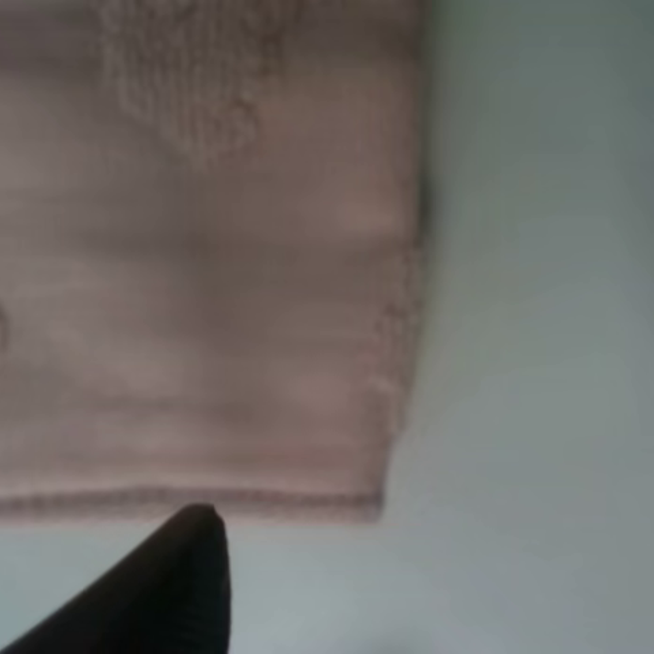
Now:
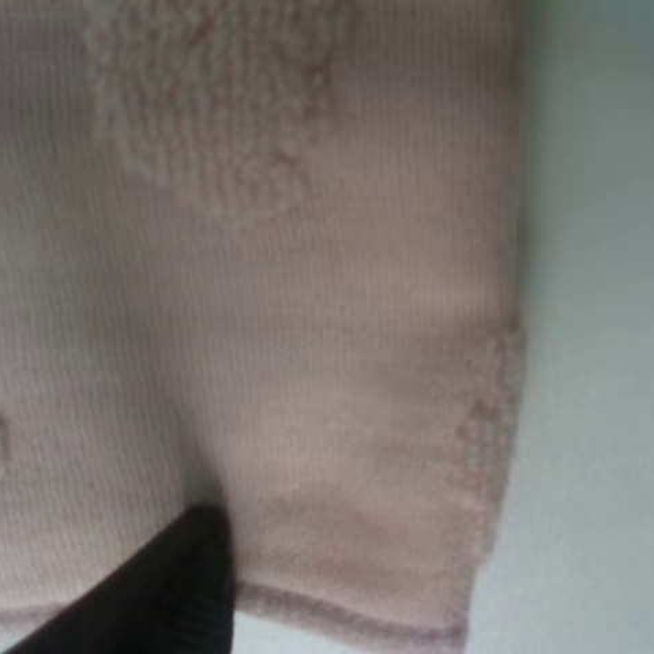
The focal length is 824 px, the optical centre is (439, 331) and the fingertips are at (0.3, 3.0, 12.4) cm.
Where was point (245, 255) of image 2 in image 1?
[210, 179]
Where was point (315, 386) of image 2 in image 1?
[261, 293]
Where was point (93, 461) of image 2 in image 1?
[76, 357]
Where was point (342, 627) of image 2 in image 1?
[282, 506]
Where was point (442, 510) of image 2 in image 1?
[363, 394]
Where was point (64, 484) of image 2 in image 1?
[52, 377]
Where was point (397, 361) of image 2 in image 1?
[326, 272]
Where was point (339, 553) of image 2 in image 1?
[277, 441]
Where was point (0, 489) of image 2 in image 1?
out of view
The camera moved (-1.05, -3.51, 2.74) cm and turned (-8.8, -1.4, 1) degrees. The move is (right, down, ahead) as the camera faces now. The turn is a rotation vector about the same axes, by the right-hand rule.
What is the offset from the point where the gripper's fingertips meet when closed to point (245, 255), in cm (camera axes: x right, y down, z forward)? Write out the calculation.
In image 1: (210, 179)
Lens distortion: small
Without the rotation = (210, 179) rotated by (8.8, 1.4, -1) degrees = (219, 49)
Disparity in y = 49 - 255 = -206 px
Pixels from centre = 49 - 331 = -282 px
Depth = (focal length * move down - pixels from centre * move ahead) / disparity = (824 * (-3.51) - (-282) * 2.74) / (-206) = (-2892.24 - (-772.68)) / (-206) = -2119.56 / (-206) = 10.3 cm
Right of the camera = (x - centre x) * depth / focal length = (245 - 439) * 10.3 / 824 = -2.4 cm
Down from the camera = (y - centre y) * depth / focal length = (255 - 331) * 10.3 / 824 = -1.0 cm
Offset = (right, down, depth) - fingertips = (-2.4, -1.0, 10.3) - (0.3, 3.0, 12.4) = (-2.7, -4.0, -2.1) cm
Between the fingers? no
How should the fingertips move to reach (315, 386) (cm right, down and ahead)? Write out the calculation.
In image 1: (261, 293)
Lens distortion: small
Without the rotation = (261, 293) rotated by (8.8, 1.4, -1) degrees = (277, 168)
Disparity in y = 168 - 386 = -218 px
Pixels from centre = 168 - 331 = -163 px
Depth = (focal length * move down - pixels from centre * move ahead) / disparity = (824 * (-3.51) - (-163) * 2.74) / (-218) = (-2892.24 - (-446.62)) / (-218) = -2445.62 / (-218) = 11.2 cm
Right of the camera = (x - centre x) * depth / focal length = (315 - 439) * 11.2 / 824 = -1.7 cm
Down from the camera = (y - centre y) * depth / focal length = (386 - 331) * 11.2 / 824 = 0.7 cm
Offset = (right, down, depth) - fingertips = (-1.7, 0.7, 11.2) - (0.3, 3.0, 12.4) = (-2.0, -2.3, -1.2) cm
Between the fingers? no
